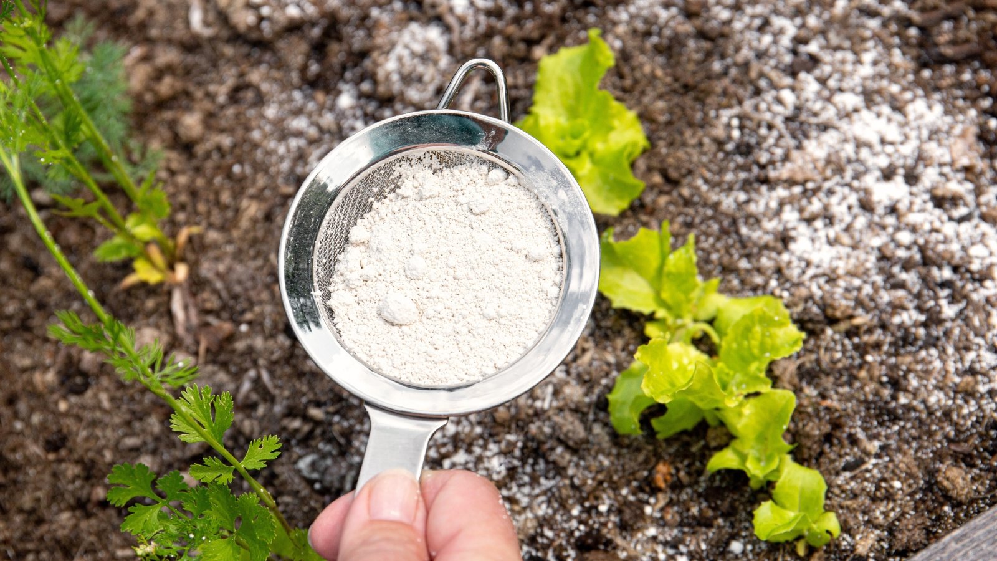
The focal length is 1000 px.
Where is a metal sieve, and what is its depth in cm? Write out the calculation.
Pixel: (371, 185)
Edge pixels: (359, 487), (485, 59)
Apparent size = √((485 - 359)² + (487 - 59)²) = 446 px
Physical size ≈ 10.4 cm
Depth = focal length · physical size / apparent size = 1000 · 10.4 / 446 = 23.3 cm
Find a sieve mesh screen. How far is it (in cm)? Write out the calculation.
Pixel: (364, 202)
Edge pixels: (312, 260), (462, 151)
Apparent size = √((462 - 312)² + (260 - 151)²) = 185 px
Physical size ≈ 4.4 cm
Depth = focal length · physical size / apparent size = 1000 · 4.4 / 185 = 23.8 cm
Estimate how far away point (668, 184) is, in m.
0.276
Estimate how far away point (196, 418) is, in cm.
20.9
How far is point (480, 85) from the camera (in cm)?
28.7
